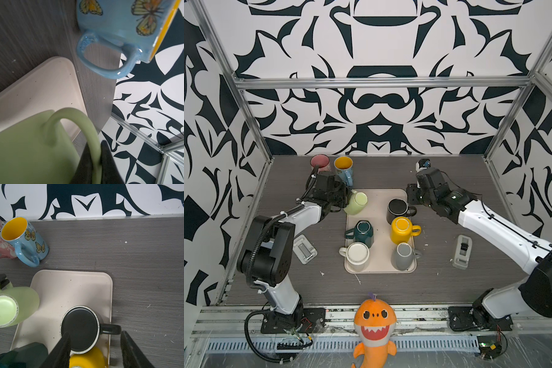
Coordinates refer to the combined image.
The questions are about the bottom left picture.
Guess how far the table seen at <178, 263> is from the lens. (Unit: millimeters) Around 317 millimeters.
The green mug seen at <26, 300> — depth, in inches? Around 10 inches.
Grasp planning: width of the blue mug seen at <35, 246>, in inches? Around 3 inches.
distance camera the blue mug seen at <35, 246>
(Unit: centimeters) Around 33 centimeters.
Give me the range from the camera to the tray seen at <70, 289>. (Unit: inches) Around 13 inches.
